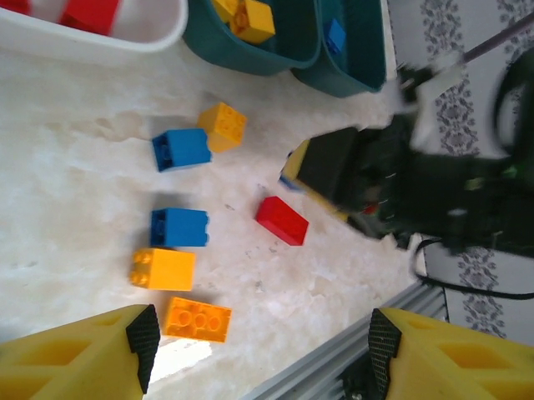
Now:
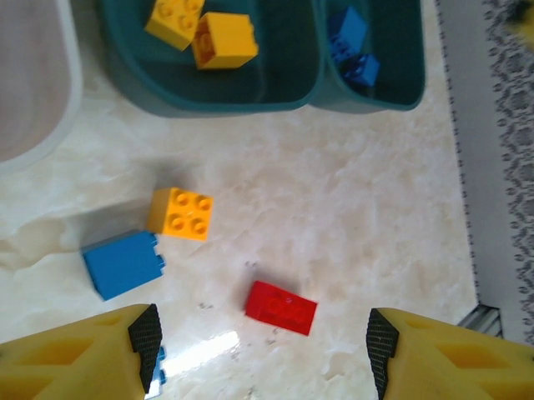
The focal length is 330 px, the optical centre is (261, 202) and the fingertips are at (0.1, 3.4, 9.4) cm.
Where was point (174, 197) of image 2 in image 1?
[223, 108]
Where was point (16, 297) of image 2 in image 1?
[109, 161]
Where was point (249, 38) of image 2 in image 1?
[271, 21]
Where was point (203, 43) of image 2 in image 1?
[238, 21]
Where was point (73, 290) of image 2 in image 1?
[144, 166]
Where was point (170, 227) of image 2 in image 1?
[220, 128]
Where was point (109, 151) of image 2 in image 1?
[173, 78]
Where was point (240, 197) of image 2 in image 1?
[256, 135]
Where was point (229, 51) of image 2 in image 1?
[258, 26]
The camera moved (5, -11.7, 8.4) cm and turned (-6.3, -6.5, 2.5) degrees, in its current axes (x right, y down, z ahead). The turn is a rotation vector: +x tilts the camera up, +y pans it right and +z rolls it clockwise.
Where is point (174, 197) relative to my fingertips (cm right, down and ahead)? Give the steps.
Match in image 1: (223, 108)
Lens distortion: small
Without the rotation = (223, 108) rotated by (6.3, 6.5, -2.5) degrees = (255, 69)
Parallax in y = 69 - 197 = -128 px
Pixels from centre = 69 - 202 = -133 px
Depth = (focal length × move down - pixels from centre × move ahead) / parallax = (330 × (-11.7) - (-133) × 8.4) / (-128) = (-3861 - (-1117.2)) / (-128) = -2743.8 / (-128) = 21.4 cm
Right of the camera = (x - centre x) × depth / focal length = (174 - 261) × 21.4 / 330 = -5.6 cm
Down from the camera = (y - centre y) × depth / focal length = (197 - 202) × 21.4 / 330 = -0.3 cm
From the fingertips = (right, down, depth) - fingertips = (-5.6, -0.3, 21.4) - (0.1, 3.4, 9.4) = (-5.7, -3.7, 12.0) cm
Between the fingers? no
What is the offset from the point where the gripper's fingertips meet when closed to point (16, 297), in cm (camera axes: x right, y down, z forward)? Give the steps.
Match in image 1: (109, 161)
Lens distortion: small
Without the rotation = (109, 161) rotated by (6.3, 6.5, -2.5) degrees = (148, 132)
Parallax in y = 132 - 297 = -165 px
Pixels from centre = 132 - 202 = -70 px
Depth = (focal length × move down - pixels from centre × move ahead) / parallax = (330 × (-11.7) - (-70) × 8.4) / (-165) = (-3861 - (-588)) / (-165) = -3273 / (-165) = 19.8 cm
Right of the camera ≈ -15.0 cm
Down from the camera ≈ 5.8 cm
From the fingertips = (right, down, depth) - fingertips = (-15.0, 5.8, 19.8) - (0.1, 3.4, 9.4) = (-15.1, 2.4, 10.4) cm
Between the fingers? no
